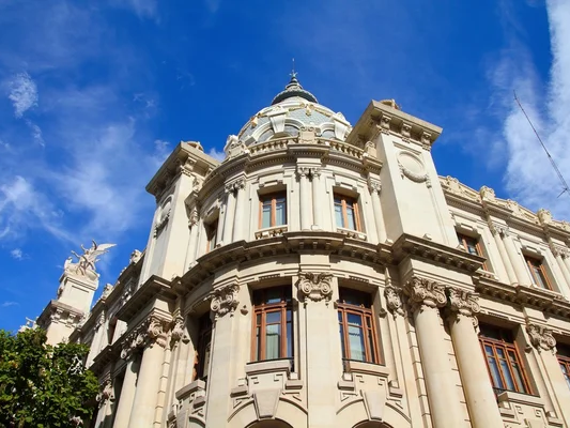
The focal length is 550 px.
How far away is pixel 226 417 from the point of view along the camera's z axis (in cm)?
1629

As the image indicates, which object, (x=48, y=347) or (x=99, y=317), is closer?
(x=48, y=347)

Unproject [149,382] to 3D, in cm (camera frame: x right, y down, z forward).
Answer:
(-492, 610, 1978)

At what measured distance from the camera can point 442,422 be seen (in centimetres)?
1599

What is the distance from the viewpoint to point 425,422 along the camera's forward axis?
16430 millimetres

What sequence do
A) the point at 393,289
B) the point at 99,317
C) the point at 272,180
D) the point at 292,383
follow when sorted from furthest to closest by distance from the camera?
the point at 99,317
the point at 272,180
the point at 393,289
the point at 292,383

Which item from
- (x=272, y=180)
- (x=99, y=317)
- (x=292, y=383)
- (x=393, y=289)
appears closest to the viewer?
(x=292, y=383)

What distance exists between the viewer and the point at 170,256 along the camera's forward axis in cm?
2374

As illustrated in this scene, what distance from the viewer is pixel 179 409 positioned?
18518 mm

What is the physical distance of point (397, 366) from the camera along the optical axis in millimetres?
17610

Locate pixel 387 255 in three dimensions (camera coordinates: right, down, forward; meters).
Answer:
(3.73, 1.50, 19.99)

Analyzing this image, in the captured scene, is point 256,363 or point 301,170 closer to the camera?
point 256,363

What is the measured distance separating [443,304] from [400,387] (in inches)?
134

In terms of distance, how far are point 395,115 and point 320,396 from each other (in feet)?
47.0

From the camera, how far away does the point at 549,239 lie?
1102 inches

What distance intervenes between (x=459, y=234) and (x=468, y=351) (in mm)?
8733

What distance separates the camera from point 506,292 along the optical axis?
22492 millimetres

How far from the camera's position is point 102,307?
32613 mm

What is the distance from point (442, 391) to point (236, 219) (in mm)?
9822

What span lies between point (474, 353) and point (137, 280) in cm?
1825

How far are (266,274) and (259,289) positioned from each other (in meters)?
0.75

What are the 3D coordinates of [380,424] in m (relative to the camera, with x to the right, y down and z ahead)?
(2.79, 6.16, 16.12)
